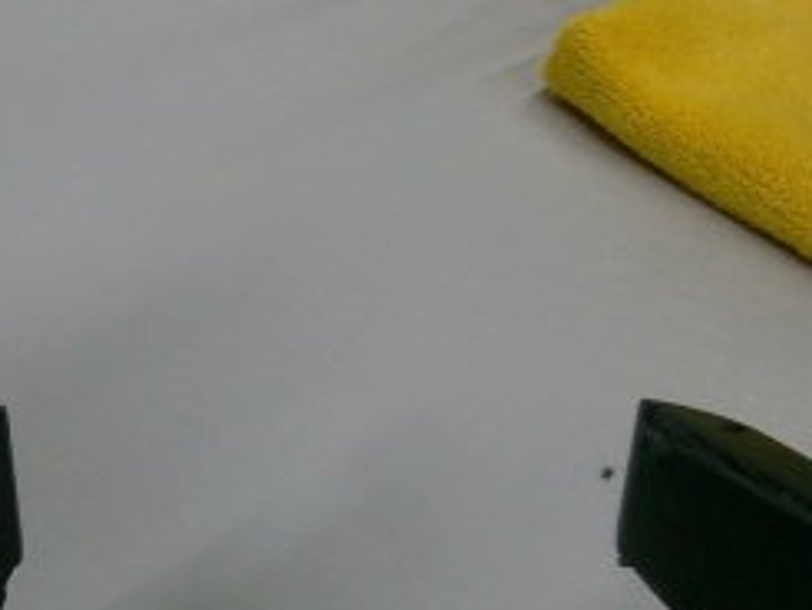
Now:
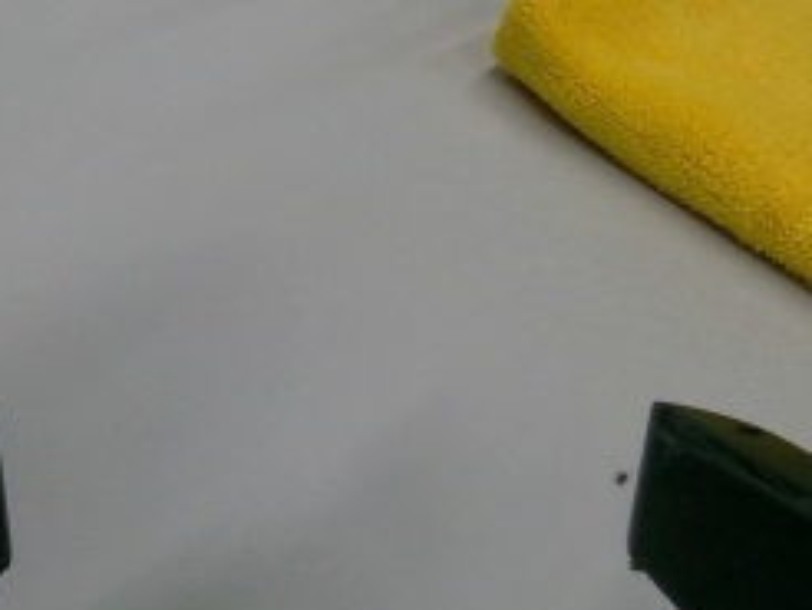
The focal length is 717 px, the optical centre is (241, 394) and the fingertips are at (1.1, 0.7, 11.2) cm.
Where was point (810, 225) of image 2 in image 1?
out of view
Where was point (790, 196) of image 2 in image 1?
out of view
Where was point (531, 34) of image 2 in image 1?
[586, 60]
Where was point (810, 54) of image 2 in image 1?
out of view
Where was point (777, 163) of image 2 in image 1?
out of view
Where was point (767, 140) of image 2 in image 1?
out of view
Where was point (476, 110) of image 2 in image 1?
[526, 129]
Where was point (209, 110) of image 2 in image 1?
[266, 124]
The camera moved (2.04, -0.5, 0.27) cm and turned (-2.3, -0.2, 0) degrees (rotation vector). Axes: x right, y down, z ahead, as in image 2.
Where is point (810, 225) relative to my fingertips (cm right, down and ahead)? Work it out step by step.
In image 1: out of view, so can't triangulate
Depth by eye ≈ 17.6 cm
Right of the camera = (x - centre x) * depth / focal length = (810 - 241) * 17.6 / 717 = 14.0 cm
Down from the camera = (y - centre y) * depth / focal length = (225 - 394) * 17.6 / 717 = -4.1 cm
Offset = (right, down, depth) - fingertips = (14.0, -4.1, 17.6) - (1.1, 0.7, 11.2) = (12.9, -4.8, 6.4) cm
If I closed now, would that point be between the fingertips? no
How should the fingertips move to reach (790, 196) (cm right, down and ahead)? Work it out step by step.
In image 1: out of view, so can't triangulate
Depth by eye ≈ 18.0 cm
Right of the camera ≈ 13.9 cm
Down from the camera ≈ -5.1 cm
Offset = (right, down, depth) - fingertips = (13.9, -5.1, 18.0) - (1.1, 0.7, 11.2) = (12.8, -5.8, 6.8) cm
If I closed now, would that point be between the fingertips? no
